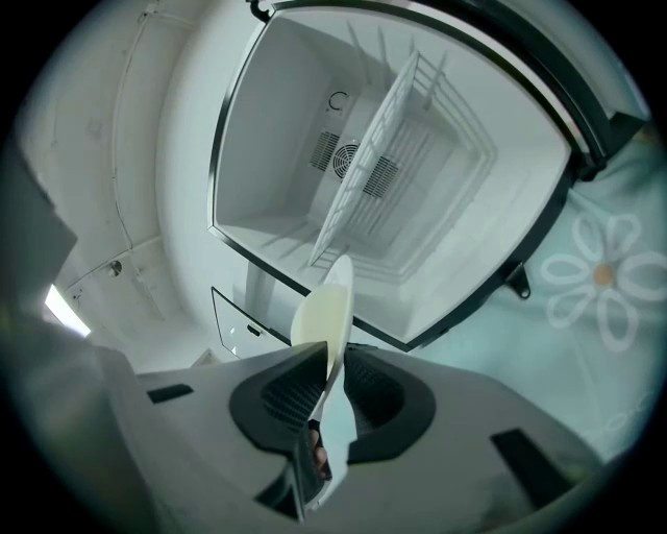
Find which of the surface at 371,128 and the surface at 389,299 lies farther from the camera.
The surface at 389,299
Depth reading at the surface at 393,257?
15.4 inches
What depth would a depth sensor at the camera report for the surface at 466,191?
10.2 inches
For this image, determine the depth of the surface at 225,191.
9.2 inches
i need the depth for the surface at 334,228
11.7 inches
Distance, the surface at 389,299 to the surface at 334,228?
7.0 inches
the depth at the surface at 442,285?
9.0 inches
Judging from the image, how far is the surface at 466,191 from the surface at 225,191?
18.8 inches
